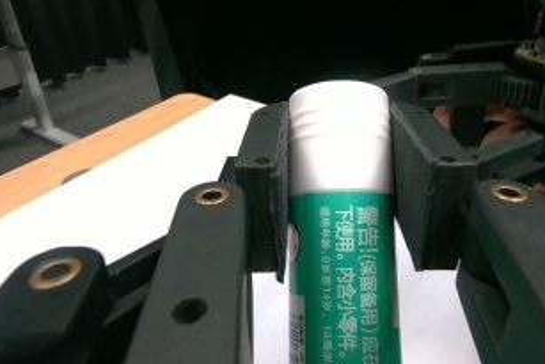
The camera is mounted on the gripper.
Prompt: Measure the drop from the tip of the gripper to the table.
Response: Roughly 19.9 centimetres.

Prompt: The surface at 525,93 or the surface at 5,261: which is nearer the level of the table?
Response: The surface at 5,261.

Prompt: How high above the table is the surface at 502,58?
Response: Roughly 19.2 centimetres.

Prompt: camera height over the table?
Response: Roughly 25.1 centimetres.

